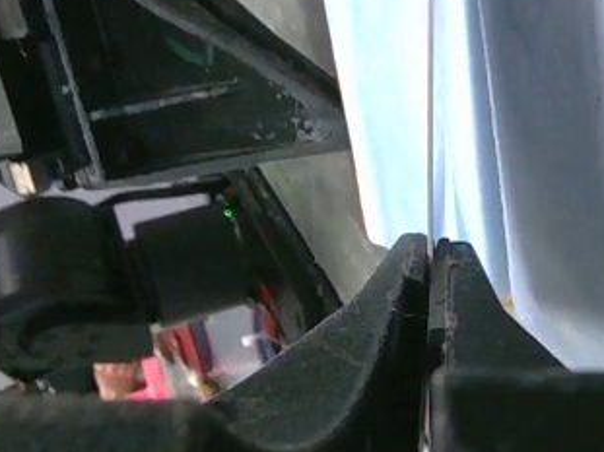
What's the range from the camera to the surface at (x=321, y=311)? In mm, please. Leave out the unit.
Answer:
414
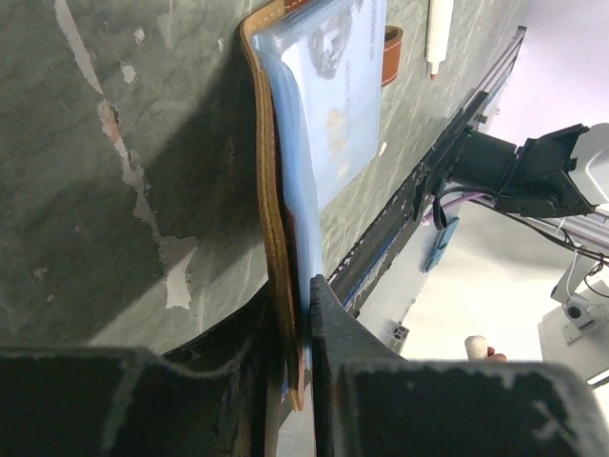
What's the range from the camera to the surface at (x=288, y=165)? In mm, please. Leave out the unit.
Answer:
117
